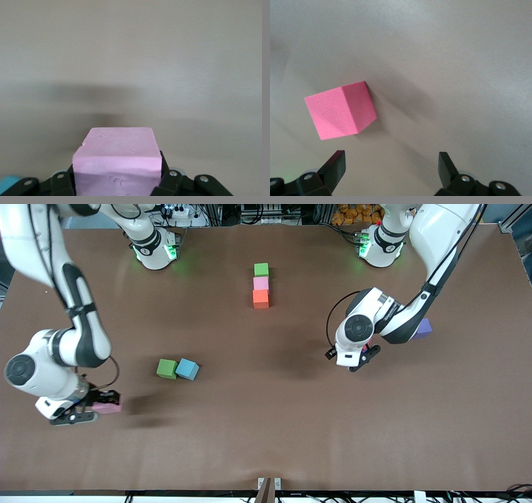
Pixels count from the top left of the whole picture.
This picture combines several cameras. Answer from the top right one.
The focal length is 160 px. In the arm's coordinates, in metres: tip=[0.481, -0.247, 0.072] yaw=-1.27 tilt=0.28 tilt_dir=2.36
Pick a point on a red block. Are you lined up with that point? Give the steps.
Red block: at (340, 110)
Going straight down, the gripper lands at: (408, 130)
Offset right in the image ~ -0.070 m
Offset up in the image ~ 0.044 m
Image right, in the arm's axes = (cos(yaw), sin(yaw)) = (cos(-1.27), sin(-1.27)) = (0.296, -0.955)
Image up, in the arm's axes = (-sin(yaw), cos(yaw)) = (0.955, 0.296)
Move = offset right * image right + offset up * image up = -0.070 * (0.296, -0.955) + 0.044 * (0.955, 0.296) = (0.021, 0.080) m
Goal = tip + move = (0.481, -0.247) + (0.021, 0.080) = (0.502, -0.167) m
Distance to move = sqrt(0.021**2 + 0.080**2) = 0.083 m
Lined up (within 0.02 m)? 0.083 >= 0.02, so no
